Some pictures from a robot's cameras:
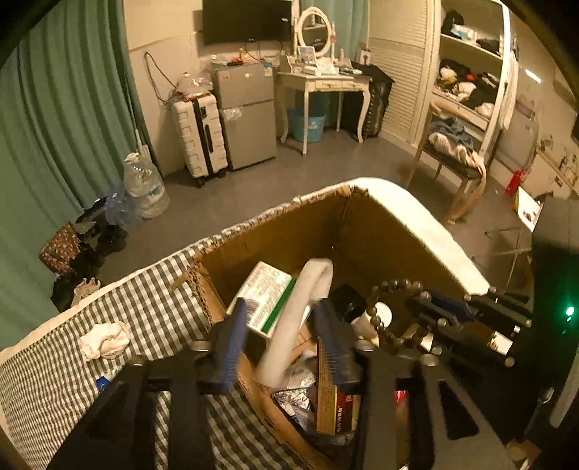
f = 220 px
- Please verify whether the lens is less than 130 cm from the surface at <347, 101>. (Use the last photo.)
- Nope.
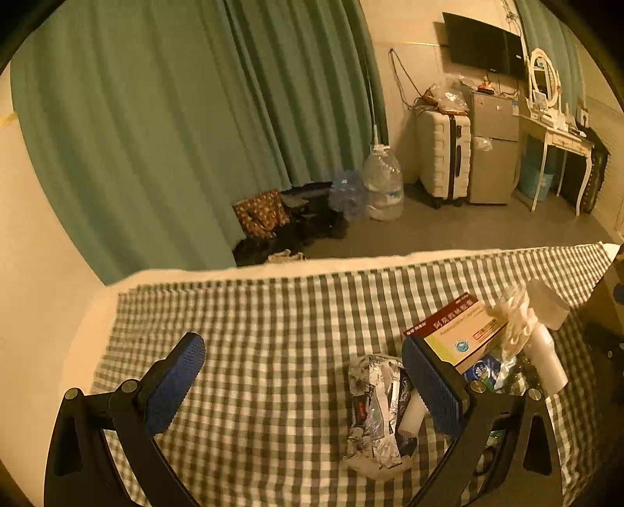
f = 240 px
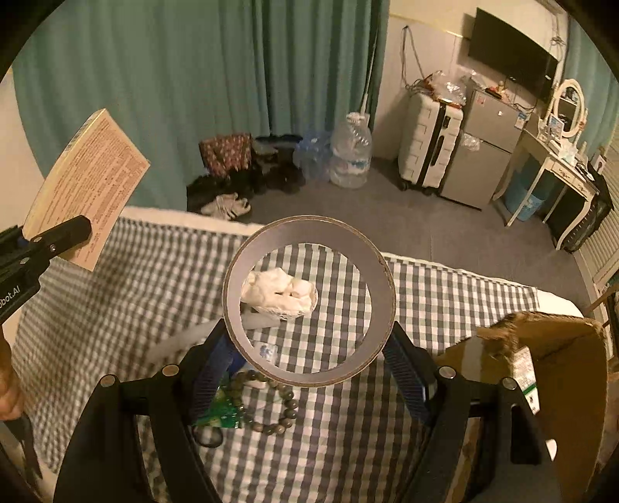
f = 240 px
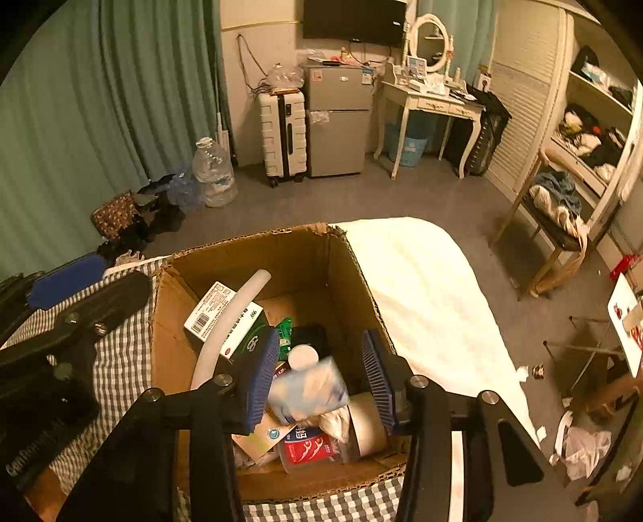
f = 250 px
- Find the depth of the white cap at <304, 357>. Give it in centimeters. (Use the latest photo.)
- ~25.1 cm.
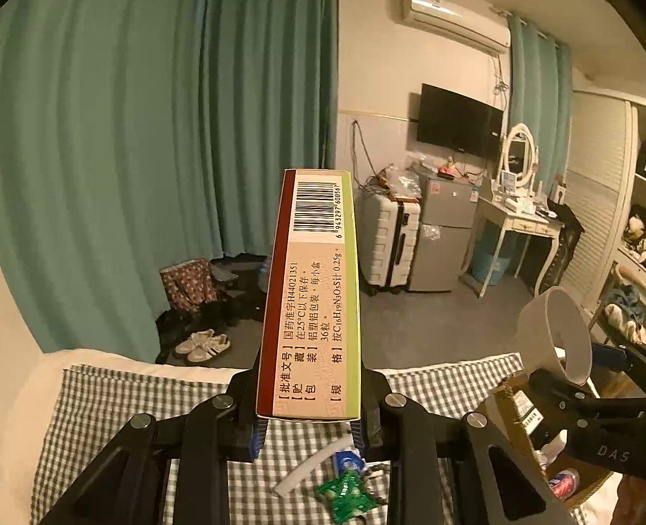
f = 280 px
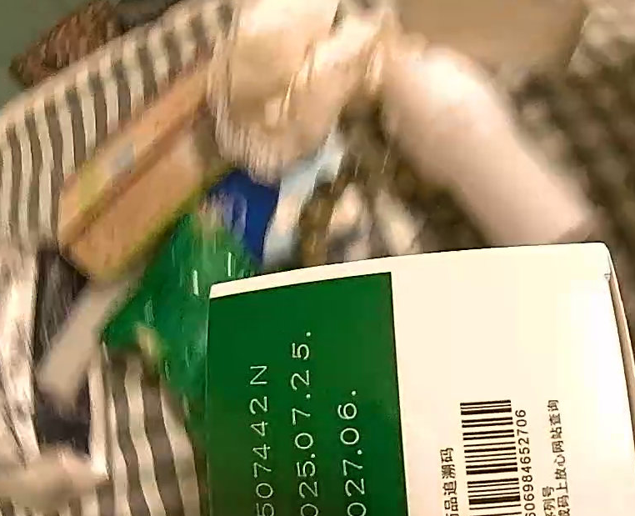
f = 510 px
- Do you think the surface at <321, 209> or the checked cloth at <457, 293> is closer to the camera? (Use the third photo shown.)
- The checked cloth at <457, 293>.
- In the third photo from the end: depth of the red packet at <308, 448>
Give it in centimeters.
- ~23.2 cm.
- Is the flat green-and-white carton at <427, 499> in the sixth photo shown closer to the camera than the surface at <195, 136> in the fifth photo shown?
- Yep.
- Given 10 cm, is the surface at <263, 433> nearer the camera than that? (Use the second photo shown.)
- Nope.
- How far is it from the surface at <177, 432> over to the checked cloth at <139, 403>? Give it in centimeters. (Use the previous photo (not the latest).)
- ~48.8 cm.
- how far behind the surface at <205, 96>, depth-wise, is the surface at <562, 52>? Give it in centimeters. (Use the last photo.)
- ~2.7 cm.
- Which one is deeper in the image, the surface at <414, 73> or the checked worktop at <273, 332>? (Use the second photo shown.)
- The surface at <414, 73>.
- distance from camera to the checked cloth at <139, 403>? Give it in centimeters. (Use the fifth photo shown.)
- ~37.9 cm.
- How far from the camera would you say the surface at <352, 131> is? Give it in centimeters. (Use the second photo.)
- ~131.4 cm.
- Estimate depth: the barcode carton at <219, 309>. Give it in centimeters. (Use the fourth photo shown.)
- ~27.7 cm.
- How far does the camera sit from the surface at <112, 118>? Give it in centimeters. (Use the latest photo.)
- ~28.8 cm.
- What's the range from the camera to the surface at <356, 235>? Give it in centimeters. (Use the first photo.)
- ~28.3 cm.
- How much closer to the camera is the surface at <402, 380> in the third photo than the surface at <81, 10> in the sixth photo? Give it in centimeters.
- 118.3 cm.
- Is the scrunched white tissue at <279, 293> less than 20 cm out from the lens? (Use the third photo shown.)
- Nope.
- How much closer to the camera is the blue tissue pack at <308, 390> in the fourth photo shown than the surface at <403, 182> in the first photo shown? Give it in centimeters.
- 125.2 cm.
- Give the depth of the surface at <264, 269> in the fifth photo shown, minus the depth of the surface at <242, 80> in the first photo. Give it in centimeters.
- 52.0 cm.
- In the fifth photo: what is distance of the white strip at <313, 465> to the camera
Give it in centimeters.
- ~33.8 cm.
